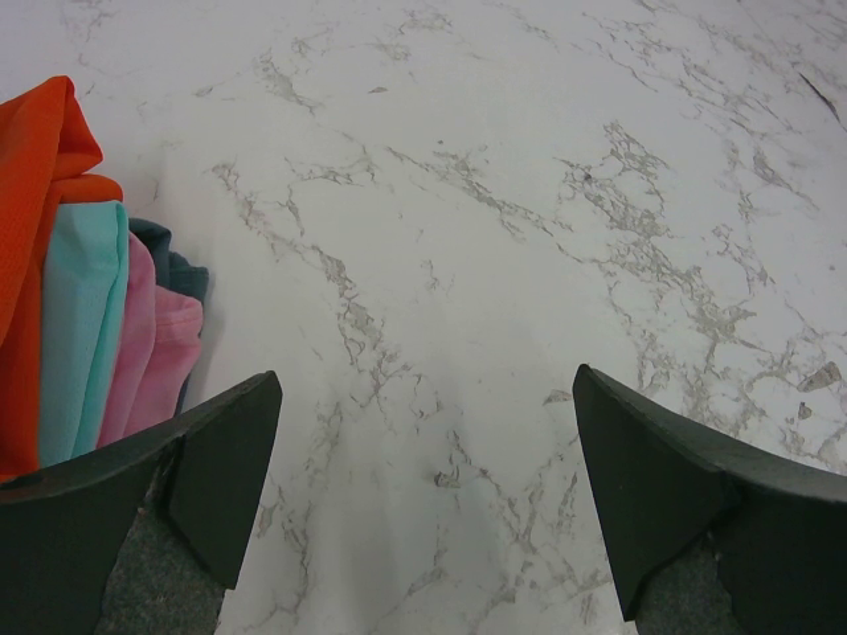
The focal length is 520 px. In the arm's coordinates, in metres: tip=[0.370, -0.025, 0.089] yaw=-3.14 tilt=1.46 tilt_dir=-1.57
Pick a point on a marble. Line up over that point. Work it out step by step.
Marble: at (445, 204)
Spot straight below the gripper: (426, 466)
Gap right in the image ≈ 0.011 m
Gap up in the image ≈ 0.143 m
Image right, in the arm's axes = (cos(yaw), sin(yaw)) = (cos(-3.14), sin(-3.14)) = (-1.000, -0.002)
Image up, in the arm's axes = (-sin(yaw), cos(yaw)) = (0.002, -1.000)
Move = gap right * image right + gap up * image up = 0.011 * (-1.000, -0.002) + 0.143 * (0.002, -1.000) = (-0.011, -0.143) m
Target = tip + move = (0.370, -0.025) + (-0.011, -0.143) = (0.359, -0.168) m
Length of the move = sqrt((-0.011)^2 + (-0.143)^2) = 0.143 m
Lined up already (within 0.02 m)? 0.143 >= 0.02, so no
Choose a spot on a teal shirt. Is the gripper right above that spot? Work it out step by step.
Teal shirt: at (86, 265)
Spot straight below the gripper: (426, 466)
Gap right in the image ≈ -0.117 m
Gap up in the image ≈ 0.046 m
Image right, in the arm's axes = (cos(yaw), sin(yaw)) = (cos(-3.14), sin(-3.14)) = (-1.000, -0.002)
Image up, in the arm's axes = (-sin(yaw), cos(yaw)) = (0.002, -1.000)
Move = gap right * image right + gap up * image up = -0.117 * (-1.000, -0.002) + 0.046 * (0.002, -1.000) = (0.117, -0.046) m
Target = tip + move = (0.370, -0.025) + (0.117, -0.046) = (0.487, -0.071) m
Length of the move = sqrt(0.117^2 + (-0.046)^2) = 0.126 m
Lined up (within 0.02 m)? 0.126 >= 0.02, so no
